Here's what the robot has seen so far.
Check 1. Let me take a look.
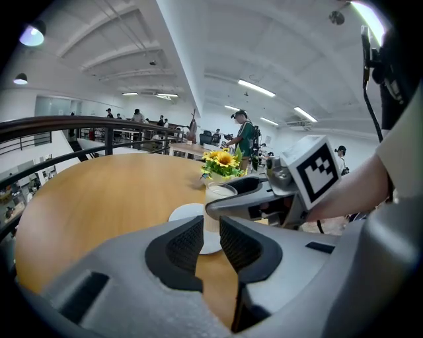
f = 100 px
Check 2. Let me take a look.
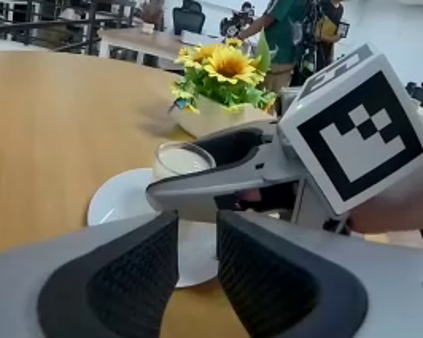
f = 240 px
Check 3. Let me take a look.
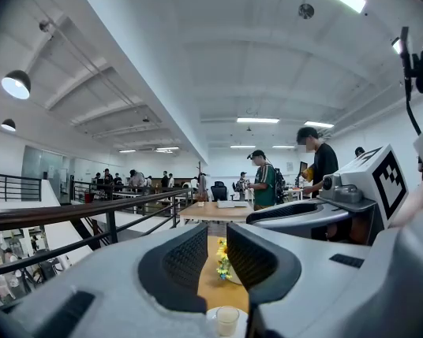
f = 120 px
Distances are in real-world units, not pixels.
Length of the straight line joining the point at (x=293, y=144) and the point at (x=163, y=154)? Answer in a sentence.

The direct distance between the point at (x=293, y=144) and the point at (x=163, y=154) works out to 694.6 centimetres.

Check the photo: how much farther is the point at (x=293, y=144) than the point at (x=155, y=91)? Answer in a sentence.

From the viewpoint, the point at (x=293, y=144) is farther than the point at (x=155, y=91) by approximately 425.9 centimetres.

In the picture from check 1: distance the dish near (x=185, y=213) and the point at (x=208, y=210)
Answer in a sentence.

The direct distance between the dish near (x=185, y=213) and the point at (x=208, y=210) works out to 14.7 centimetres.

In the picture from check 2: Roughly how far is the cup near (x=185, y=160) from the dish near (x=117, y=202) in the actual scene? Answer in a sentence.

Between the cup near (x=185, y=160) and the dish near (x=117, y=202), the distance is 9.4 centimetres.

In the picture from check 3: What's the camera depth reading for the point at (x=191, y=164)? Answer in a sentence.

Seen from the camera, the point at (x=191, y=164) lies at a depth of 573.9 centimetres.

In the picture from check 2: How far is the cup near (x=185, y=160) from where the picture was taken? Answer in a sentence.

The z-distance from the camera to the cup near (x=185, y=160) is 21.8 centimetres.

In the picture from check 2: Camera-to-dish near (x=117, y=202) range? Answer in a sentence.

The distance from the camera to the dish near (x=117, y=202) is 25.1 centimetres.

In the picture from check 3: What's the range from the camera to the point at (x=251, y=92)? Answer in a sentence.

The depth at the point at (x=251, y=92) is 294.0 centimetres.

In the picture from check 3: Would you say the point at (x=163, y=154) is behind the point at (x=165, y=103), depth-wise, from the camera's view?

Yes

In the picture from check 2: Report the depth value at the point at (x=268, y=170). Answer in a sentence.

The camera is separated from the point at (x=268, y=170) by 15.2 centimetres.

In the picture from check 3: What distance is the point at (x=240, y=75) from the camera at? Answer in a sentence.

Measured from the camera, the point at (x=240, y=75) is 241.0 centimetres away.

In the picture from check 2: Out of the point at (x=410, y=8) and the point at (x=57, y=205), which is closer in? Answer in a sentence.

Of the point at (x=410, y=8) and the point at (x=57, y=205), the camera is closer to the point at (x=57, y=205).

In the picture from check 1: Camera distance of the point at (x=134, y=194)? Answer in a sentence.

The depth at the point at (x=134, y=194) is 26.9 centimetres.

